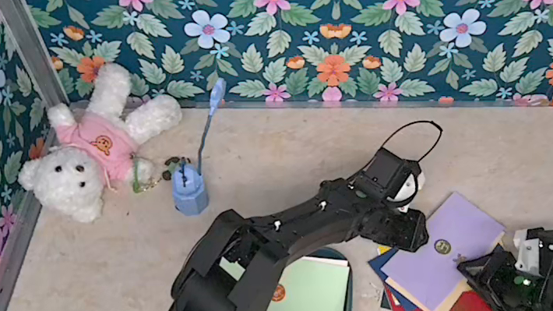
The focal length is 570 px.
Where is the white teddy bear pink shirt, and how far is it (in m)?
(86, 155), 1.019 m
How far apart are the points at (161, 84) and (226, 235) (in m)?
0.680
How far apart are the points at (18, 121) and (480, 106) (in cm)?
96.0
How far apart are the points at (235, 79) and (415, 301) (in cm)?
58.4
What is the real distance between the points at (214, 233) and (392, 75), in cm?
69.5
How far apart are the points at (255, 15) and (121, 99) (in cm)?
30.9
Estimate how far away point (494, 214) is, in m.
1.045
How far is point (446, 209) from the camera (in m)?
1.044
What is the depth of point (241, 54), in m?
1.167
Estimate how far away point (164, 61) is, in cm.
117.7
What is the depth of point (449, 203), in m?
1.057
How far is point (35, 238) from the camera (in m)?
1.031
